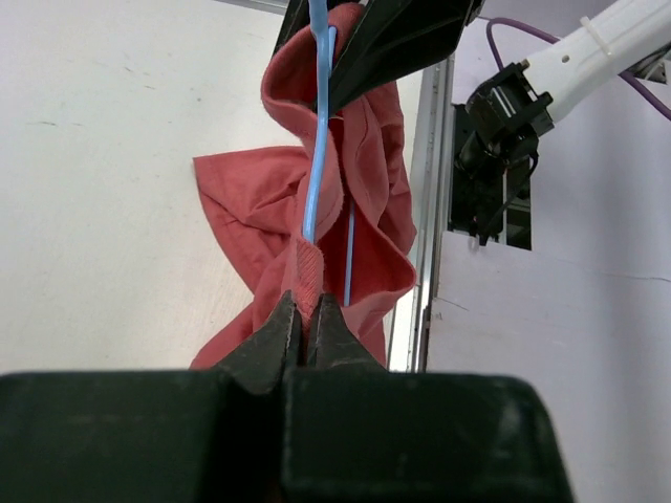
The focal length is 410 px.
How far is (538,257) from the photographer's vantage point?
528mm

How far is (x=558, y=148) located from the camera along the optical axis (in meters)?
0.598

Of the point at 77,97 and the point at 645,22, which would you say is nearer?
the point at 645,22

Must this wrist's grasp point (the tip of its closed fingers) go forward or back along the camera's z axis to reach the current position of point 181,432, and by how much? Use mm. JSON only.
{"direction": "back", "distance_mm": 116}

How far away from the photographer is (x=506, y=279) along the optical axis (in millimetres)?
509

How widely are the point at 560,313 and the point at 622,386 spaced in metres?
0.104

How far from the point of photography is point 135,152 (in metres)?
0.516

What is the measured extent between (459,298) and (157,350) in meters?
0.346

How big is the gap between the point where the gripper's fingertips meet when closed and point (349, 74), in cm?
10.3

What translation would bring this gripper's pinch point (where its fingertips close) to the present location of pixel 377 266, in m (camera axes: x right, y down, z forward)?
(0.037, -0.010, 0.107)

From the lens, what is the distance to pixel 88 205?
1.585ft

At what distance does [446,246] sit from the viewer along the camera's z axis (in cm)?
51.4

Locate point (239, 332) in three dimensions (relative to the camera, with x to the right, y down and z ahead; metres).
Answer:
(-0.093, 0.081, 0.434)

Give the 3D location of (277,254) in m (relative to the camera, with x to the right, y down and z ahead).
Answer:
(-0.058, -0.002, 0.479)

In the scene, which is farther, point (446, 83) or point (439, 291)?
point (446, 83)

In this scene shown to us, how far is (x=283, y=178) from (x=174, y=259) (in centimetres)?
15.8

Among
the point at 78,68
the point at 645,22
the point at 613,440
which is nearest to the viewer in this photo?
the point at 645,22

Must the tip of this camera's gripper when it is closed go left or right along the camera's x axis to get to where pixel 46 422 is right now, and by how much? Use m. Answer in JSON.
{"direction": "left", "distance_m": 0.017}

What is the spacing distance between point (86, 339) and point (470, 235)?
46.0 cm

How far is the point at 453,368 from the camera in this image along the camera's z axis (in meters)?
0.459

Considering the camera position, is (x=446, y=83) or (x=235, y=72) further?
(x=446, y=83)

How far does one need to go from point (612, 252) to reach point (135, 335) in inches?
23.70

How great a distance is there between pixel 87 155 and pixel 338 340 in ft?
1.733

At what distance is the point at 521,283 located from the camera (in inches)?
20.07

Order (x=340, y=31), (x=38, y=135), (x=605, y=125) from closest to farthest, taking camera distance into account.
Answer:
(x=340, y=31) → (x=38, y=135) → (x=605, y=125)

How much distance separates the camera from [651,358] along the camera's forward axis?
494 millimetres

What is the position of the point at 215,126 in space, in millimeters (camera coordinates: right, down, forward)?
(-148, -171, 543)
